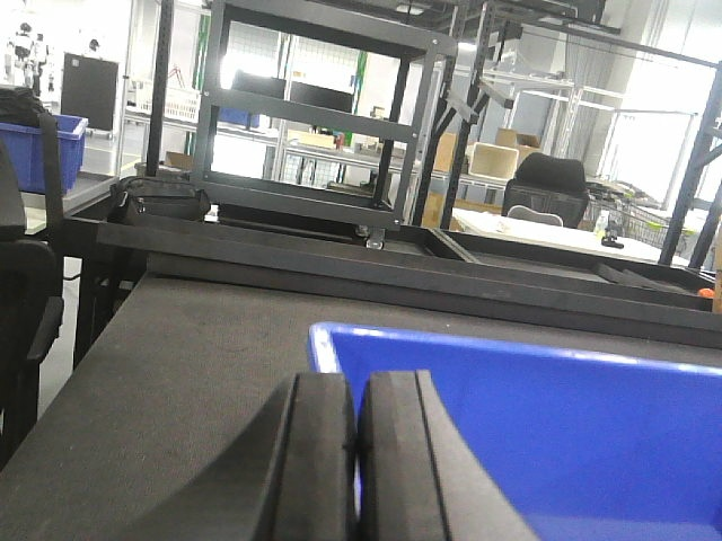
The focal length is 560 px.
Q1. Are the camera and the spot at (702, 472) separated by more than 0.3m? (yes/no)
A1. Yes.

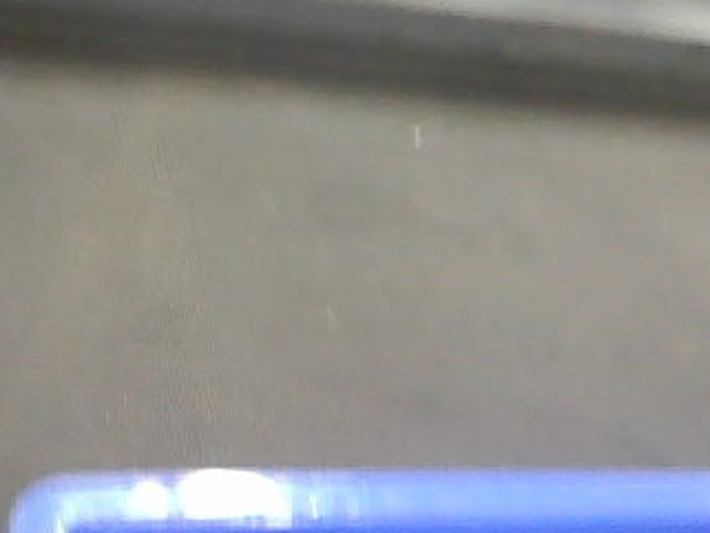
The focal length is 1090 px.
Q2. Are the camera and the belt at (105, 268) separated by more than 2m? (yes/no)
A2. No.

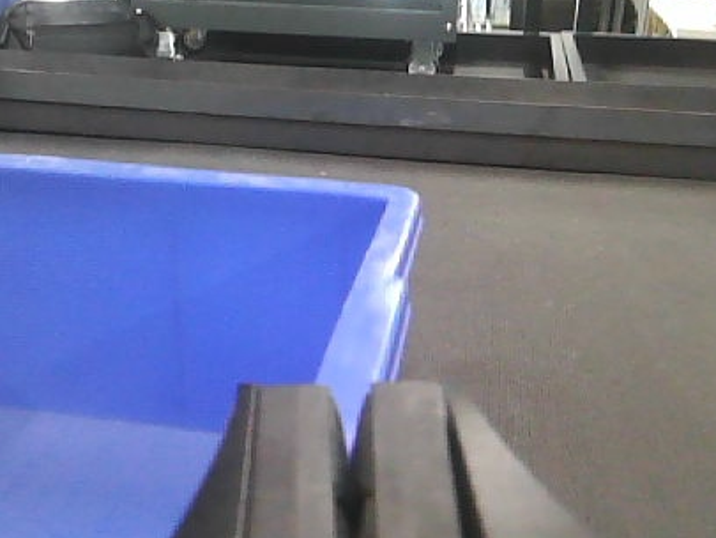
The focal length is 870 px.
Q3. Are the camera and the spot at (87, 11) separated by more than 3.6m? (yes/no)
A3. No.

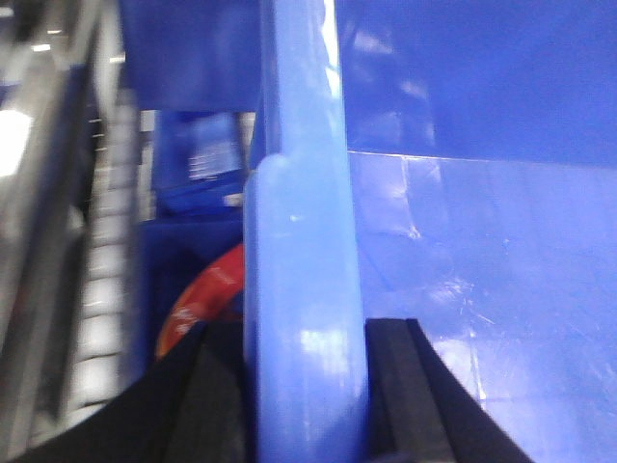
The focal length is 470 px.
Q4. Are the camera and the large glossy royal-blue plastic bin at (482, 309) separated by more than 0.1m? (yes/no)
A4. Yes.

